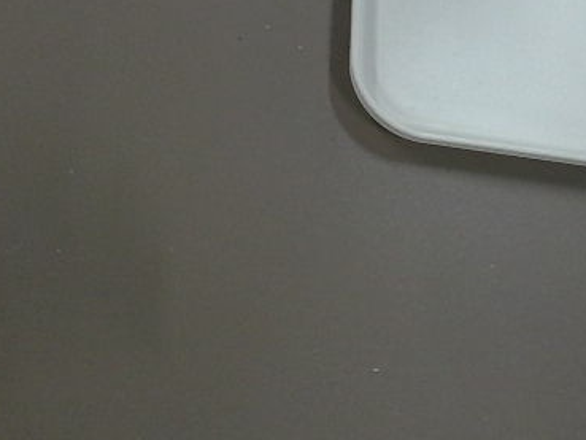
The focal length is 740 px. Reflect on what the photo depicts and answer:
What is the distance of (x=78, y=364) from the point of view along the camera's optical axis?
0.273 meters

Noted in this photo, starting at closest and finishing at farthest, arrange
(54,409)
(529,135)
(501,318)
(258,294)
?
(54,409) → (258,294) → (501,318) → (529,135)

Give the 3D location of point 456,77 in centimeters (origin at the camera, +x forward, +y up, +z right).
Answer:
(34.2, 6.7, 7.6)

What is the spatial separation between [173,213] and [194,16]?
0.091 metres

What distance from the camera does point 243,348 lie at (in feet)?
0.946

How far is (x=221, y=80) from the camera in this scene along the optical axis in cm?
31.6

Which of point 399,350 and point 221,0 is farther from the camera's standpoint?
point 221,0

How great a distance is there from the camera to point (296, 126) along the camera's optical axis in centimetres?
31.8

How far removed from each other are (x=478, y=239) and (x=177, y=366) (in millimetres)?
139

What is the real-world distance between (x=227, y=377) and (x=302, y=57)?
0.142 meters

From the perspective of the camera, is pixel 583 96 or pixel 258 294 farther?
pixel 583 96

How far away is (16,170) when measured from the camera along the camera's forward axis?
28.7 cm

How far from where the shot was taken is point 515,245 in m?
0.326

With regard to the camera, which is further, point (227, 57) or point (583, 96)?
point (583, 96)

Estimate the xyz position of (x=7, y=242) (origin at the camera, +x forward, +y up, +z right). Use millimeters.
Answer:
(279, -8, -108)

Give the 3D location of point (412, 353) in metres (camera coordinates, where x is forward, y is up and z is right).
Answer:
(0.303, -0.053, 0.048)

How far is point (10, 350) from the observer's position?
0.884ft

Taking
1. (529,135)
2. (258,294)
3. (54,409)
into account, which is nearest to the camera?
(54,409)

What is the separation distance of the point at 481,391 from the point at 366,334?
0.173 ft

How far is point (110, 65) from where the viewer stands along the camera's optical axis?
0.307 metres

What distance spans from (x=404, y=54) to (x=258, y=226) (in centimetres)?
10.9

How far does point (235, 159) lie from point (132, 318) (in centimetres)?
7.7

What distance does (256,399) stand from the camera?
0.284 m
